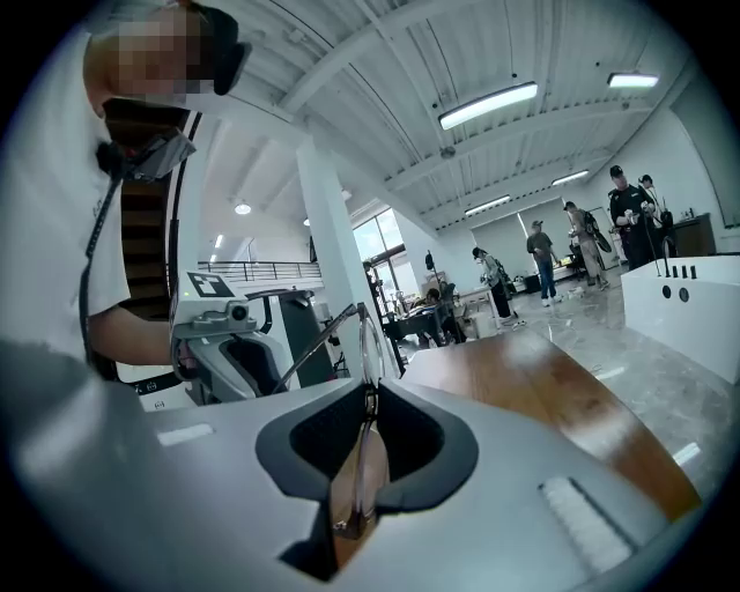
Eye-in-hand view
Quick one: depth of pixel (258,148)?
2.77 m

Find the difference in distance from the camera, pixel (278,168) versus pixel (249,147).
0.97 m

Quick one: how much further out is pixel (493,288) than pixel (445,377)?
2.36 m

Which one's nearer, pixel (450,285) or pixel (461,153)?
pixel (461,153)

Now find how far pixel (493,288) is from pixel (258,148).
5.70 m

